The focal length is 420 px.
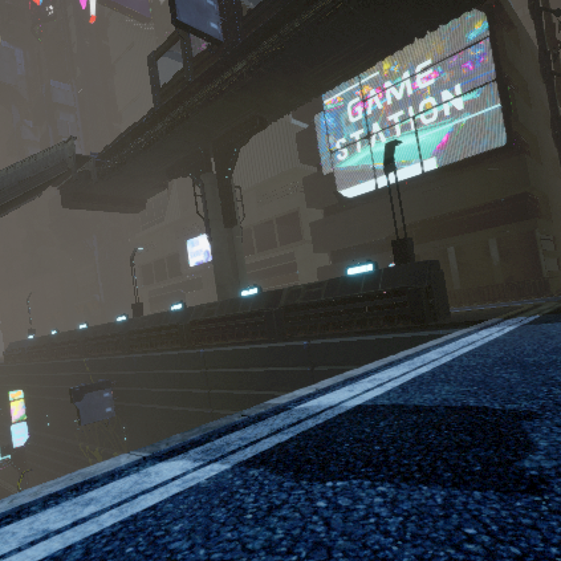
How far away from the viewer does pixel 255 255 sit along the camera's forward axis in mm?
37240

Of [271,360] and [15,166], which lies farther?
[15,166]

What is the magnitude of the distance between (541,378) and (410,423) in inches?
72.6

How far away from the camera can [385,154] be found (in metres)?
16.8

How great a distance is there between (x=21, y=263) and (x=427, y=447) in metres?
81.1

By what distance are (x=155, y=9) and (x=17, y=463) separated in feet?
155

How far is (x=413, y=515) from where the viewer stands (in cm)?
200

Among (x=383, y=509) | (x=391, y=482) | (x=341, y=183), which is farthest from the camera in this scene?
(x=341, y=183)

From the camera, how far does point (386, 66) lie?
2457 centimetres

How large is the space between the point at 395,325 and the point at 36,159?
70.8 ft

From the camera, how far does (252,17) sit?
17543 millimetres

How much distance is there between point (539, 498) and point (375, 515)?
744 mm

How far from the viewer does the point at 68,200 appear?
91.8 feet

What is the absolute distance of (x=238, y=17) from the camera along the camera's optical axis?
706 inches

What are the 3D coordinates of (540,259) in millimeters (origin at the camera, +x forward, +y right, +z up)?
(20632, 11500, 866)

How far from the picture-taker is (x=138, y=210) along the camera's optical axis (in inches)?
1270

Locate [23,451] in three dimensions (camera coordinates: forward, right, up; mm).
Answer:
(35152, -23255, -15473)

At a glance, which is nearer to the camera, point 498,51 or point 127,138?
point 498,51

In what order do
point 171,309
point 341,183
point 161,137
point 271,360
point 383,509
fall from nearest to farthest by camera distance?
point 383,509, point 271,360, point 161,137, point 171,309, point 341,183

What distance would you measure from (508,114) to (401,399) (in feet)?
68.6

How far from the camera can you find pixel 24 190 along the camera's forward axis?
22440 mm

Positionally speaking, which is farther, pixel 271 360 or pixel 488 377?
pixel 271 360

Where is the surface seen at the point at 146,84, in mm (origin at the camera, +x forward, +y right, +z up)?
(46655, -15074, 21618)
